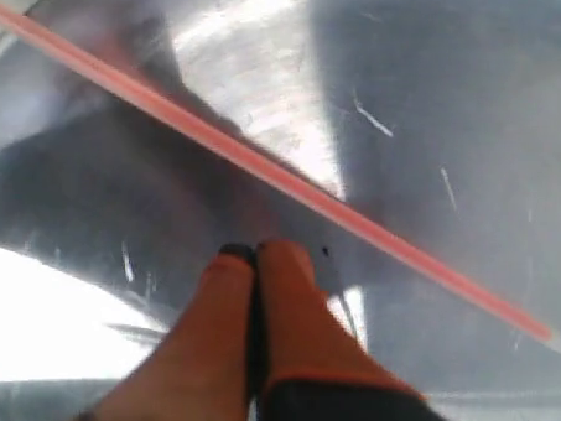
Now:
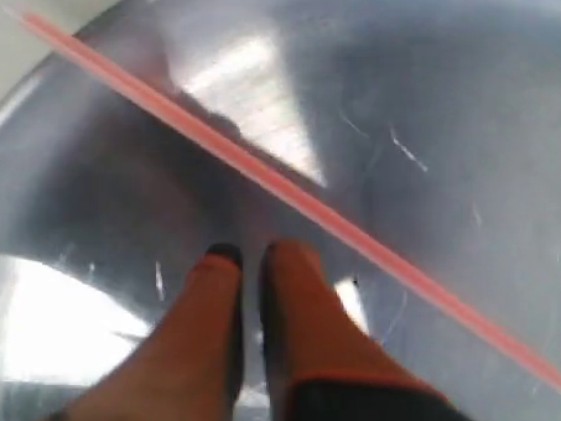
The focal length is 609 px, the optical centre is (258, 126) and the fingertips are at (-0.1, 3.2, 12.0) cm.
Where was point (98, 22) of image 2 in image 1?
[49, 0]
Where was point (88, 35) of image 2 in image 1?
[39, 13]
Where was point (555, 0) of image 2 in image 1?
out of view
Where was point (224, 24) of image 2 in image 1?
out of view
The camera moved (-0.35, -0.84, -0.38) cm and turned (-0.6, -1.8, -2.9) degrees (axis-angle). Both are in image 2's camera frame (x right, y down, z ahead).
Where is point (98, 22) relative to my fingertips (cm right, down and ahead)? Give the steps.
Same point in image 1: (49, 0)
Lens distortion: small
Corrected for the turn = (49, 0) rotated by (0.6, 1.8, 2.9) degrees = (76, -15)
Parallax in y = -15 − 22 = -37 px
Pixels from centre = -15 − 126 = -141 px
Depth = (focal length × move down − pixels from centre × move ahead) ÷ parallax = (609 × (-0.84) − (-141) × (-0.38)) ÷ (-37) = (-511.56 − 53.58) ÷ (-37) = -565.14 ÷ (-37) = 15.3 cm
Right of the camera = (x − centre x) × depth ÷ focal length = (98 − 258) × 15.3 ÷ 609 = -4.0 cm
Down from the camera = (y − centre y) × depth ÷ focal length = (22 − 126) × 15.3 ÷ 609 = -2.6 cm
From the fingertips = (right, down, depth) − fingertips = (-4.0, -2.6, 15.3) − (-0.1, 3.2, 12.0) = (-3.9, -5.8, 3.3) cm
Would closing now pinch that exact spot? no
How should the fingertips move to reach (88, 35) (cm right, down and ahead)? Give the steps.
Same point in image 1: (39, 13)
Lens distortion: small
Corrected for the turn = (39, 13) rotated by (0.6, 1.8, 2.9) degrees = (66, -3)
Parallax in y = -3 − 35 = -38 px
Pixels from centre = -3 − 126 = -129 px
Depth = (focal length × move down − pixels from centre × move ahead) ÷ parallax = (609 × (-0.84) − (-129) × (-0.38)) ÷ (-38) = (-511.56 − 49.02) ÷ (-38) = -560.58 ÷ (-38) = 14.8 cm
Right of the camera = (x − centre x) × depth ÷ focal length = (88 − 258) × 14.8 ÷ 609 = -4.1 cm
Down from the camera = (y − centre y) × depth ÷ focal length = (35 − 126) × 14.8 ÷ 609 = -2.2 cm
From the fingertips = (right, down, depth) − fingertips = (-4.1, -2.2, 14.8) − (-0.1, 3.2, 12.0) = (-4.0, -5.4, 2.8) cm
Would closing now pinch that exact spot? no
